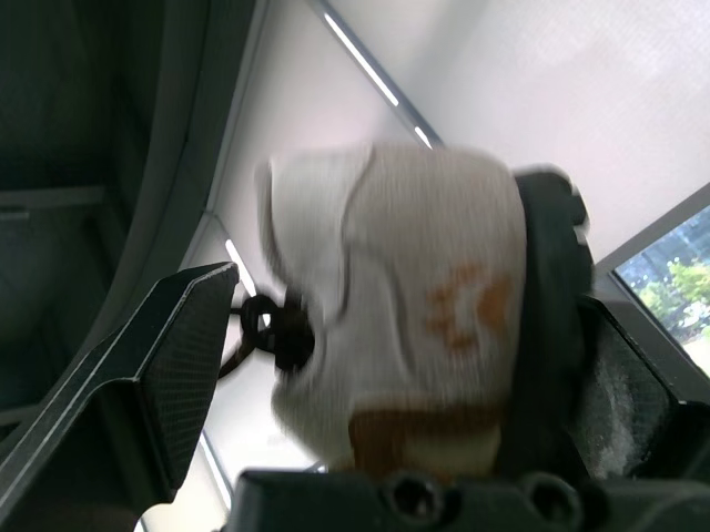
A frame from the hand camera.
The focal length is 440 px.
What depth would a depth sensor at the camera report for point column 412, row 247?
Options: 0.173 meters | 0.083 meters
Answer: 0.083 meters
Can you estimate how far point column 395, row 162 is from point column 412, row 247?
Answer: 0.020 meters
Tell me the distance between point column 585, row 287 and point column 392, row 251.
Options: 0.040 meters | 0.019 meters
Answer: 0.040 meters
What's the distance from my viewpoint to point column 386, row 154?
Options: 0.045 meters | 0.091 meters | 0.188 meters
Answer: 0.091 meters
Looking at this photo, what's the depth of point column 395, row 162?
Options: 0.090 meters | 0.041 meters
Answer: 0.090 meters
Depth estimate for point column 585, row 287, please.
Options: 0.086 meters | 0.673 meters | 0.170 meters | 0.339 meters
Answer: 0.086 meters
From this vantage point, how far off is point column 392, row 251?
Options: 0.082 meters | 0.202 meters | 0.129 meters | 0.053 meters
Answer: 0.082 meters
Is point column 347, row 198 less than 0.064 meters away from where the picture was taken?
Options: Yes | No
Answer: No
